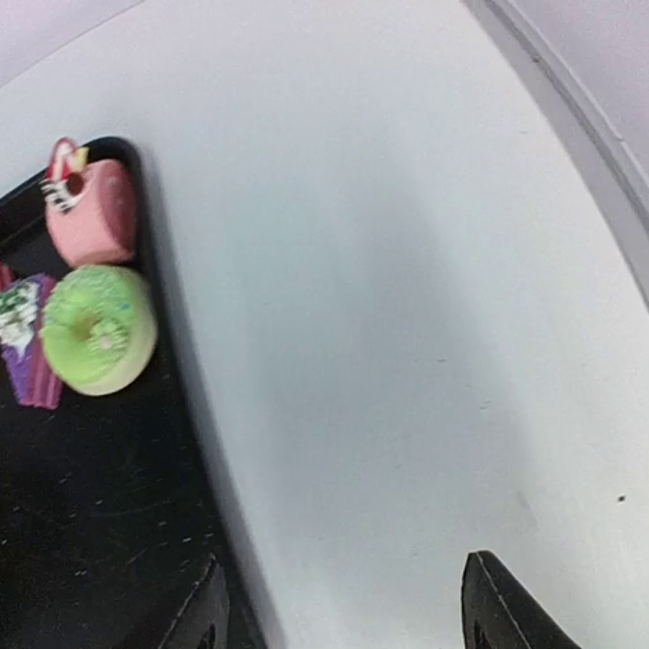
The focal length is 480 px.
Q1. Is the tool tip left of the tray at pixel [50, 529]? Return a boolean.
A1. False

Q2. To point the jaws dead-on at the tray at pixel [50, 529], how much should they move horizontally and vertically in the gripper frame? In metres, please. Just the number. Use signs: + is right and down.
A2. (-0.168, 0.110)

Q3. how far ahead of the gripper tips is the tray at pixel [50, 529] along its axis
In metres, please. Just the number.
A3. 0.092

